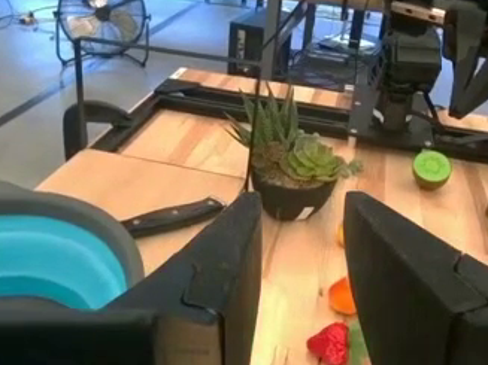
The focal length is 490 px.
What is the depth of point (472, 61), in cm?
34.0
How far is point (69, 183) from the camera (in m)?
0.50
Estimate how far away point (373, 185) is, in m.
0.63
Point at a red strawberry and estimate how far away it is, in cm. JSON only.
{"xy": [327, 344], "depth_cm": 37.9}
